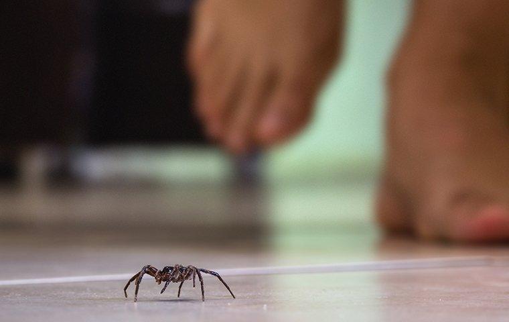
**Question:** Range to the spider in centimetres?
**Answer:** 49.8 centimeters, roughly.

